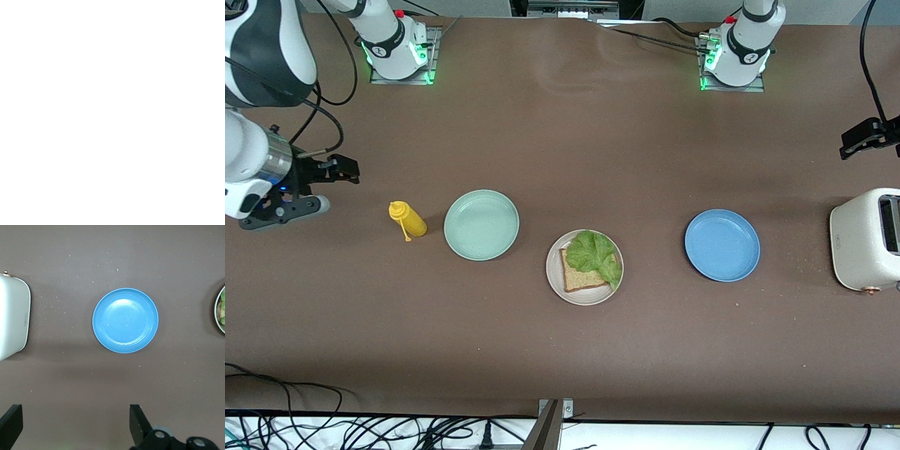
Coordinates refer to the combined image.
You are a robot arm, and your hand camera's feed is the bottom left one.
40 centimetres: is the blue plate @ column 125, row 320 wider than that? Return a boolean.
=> false
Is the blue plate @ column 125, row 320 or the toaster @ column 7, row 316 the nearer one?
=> toaster
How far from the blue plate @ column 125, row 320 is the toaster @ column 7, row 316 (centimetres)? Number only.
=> 33.6
